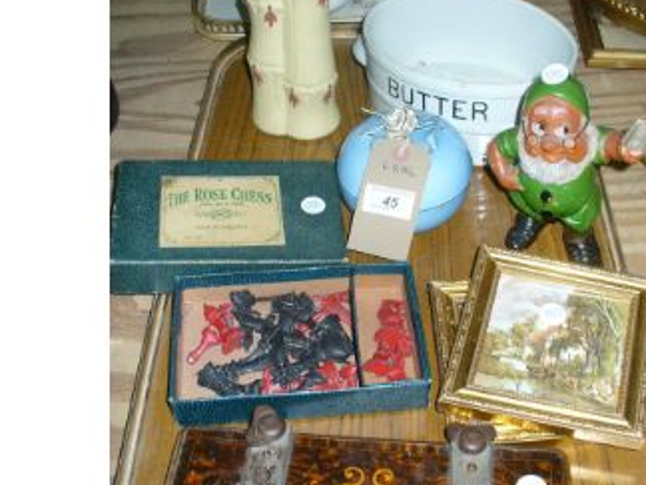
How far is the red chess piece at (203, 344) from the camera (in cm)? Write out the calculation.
Edge pixels: (213, 329), (192, 364)
True size: about 3.8 cm
Apparent size = sqrt((213 - 192)^2 + (364 - 329)^2) = 41 px
Focal length: about 860 px
Depth = focal length * true size / apparent size = 860 * 3.8 / 41 = 79.7 cm
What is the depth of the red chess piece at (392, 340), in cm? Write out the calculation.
Edge pixels: (387, 299), (390, 382)
True size: about 7.8 cm
Apparent size = sqrt((390 - 387)^2 + (382 - 299)^2) = 83 px
Depth = focal length * true size / apparent size = 860 * 7.8 / 83 = 80.8 cm
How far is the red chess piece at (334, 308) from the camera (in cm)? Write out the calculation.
Edge pixels: (316, 306), (350, 306)
True size: about 3.4 cm
Apparent size = 350 - 316 = 34 px
Depth = focal length * true size / apparent size = 860 * 3.4 / 34 = 86.0 cm
